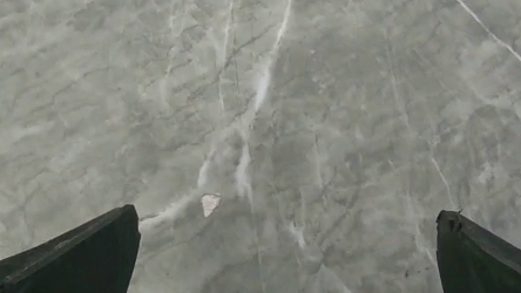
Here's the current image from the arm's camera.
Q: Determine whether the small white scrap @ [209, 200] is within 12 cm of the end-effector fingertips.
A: yes
